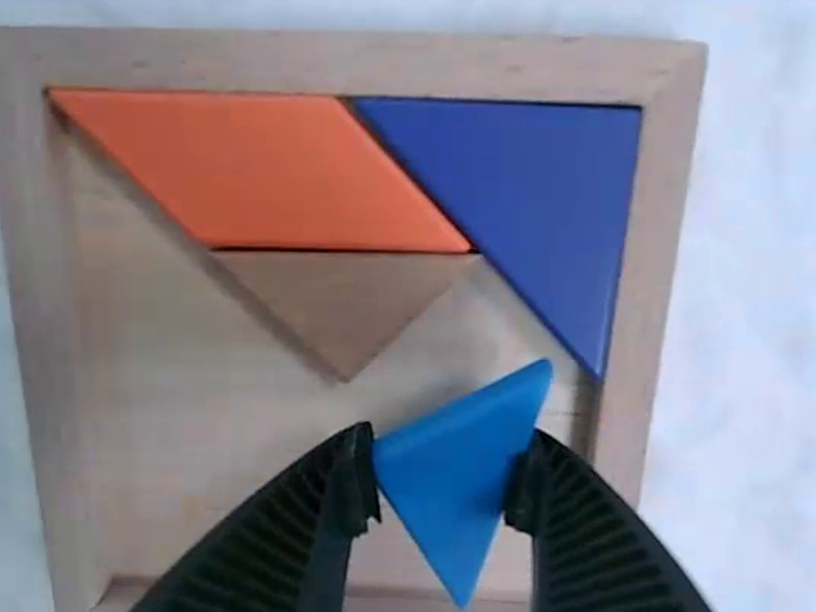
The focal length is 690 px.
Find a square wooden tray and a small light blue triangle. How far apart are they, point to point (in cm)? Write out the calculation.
Square wooden tray: at (351, 53), depth ≈ 11.6 cm
Small light blue triangle: at (458, 486), depth ≈ 12.6 cm
Offset across the image ≈ 7.7 cm
Depth offset = 12.6 − 11.6 = 1.0 cm
Distance = √(offset across the image² + depth offset²) = √(7.7² + 1.0²) = 7.8 cm
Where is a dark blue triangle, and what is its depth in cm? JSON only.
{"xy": [543, 194], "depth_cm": 12.1}
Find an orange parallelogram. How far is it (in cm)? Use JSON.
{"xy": [258, 166], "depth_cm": 12.2}
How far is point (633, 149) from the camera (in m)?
0.119
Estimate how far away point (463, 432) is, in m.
0.122
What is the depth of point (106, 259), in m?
0.133
